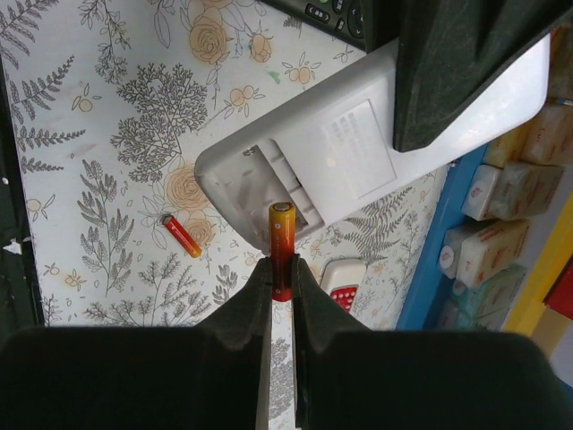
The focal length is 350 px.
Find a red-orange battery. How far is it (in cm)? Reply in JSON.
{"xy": [281, 212], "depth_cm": 12.9}
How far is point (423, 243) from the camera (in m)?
0.48
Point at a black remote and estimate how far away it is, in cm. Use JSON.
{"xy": [338, 18], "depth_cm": 26.3}
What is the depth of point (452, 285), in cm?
54.8
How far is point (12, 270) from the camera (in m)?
0.24
